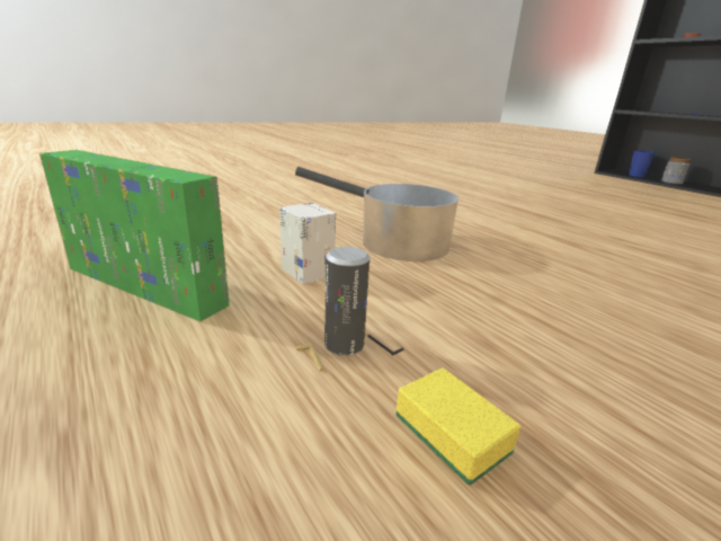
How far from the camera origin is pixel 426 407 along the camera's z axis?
391mm

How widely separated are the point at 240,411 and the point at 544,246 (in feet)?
2.590

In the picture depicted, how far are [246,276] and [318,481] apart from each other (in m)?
0.435

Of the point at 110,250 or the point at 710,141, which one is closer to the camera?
the point at 110,250

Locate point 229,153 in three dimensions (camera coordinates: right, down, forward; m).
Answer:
(-0.616, -0.547, 1.892)

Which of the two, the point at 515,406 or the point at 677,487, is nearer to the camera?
the point at 677,487

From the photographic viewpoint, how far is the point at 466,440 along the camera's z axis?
35.7 cm

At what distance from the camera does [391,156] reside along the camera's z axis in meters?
2.088

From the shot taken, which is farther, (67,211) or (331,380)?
(67,211)

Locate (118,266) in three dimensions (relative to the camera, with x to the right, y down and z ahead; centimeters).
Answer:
(-37.5, -0.6, 62.6)

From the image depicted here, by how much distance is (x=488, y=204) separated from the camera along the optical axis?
127.3 cm

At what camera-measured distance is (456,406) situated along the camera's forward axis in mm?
395

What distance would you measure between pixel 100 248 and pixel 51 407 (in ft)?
0.962

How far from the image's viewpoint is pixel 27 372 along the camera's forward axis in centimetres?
46.1

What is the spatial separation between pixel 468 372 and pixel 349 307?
17.0cm

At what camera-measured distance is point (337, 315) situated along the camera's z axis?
49.1 cm

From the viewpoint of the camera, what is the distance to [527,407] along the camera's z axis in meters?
0.451

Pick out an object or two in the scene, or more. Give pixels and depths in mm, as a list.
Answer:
- sponge (457, 424): 373 mm
- pot (398, 222): 787 mm
- box (306, 240): 671 mm
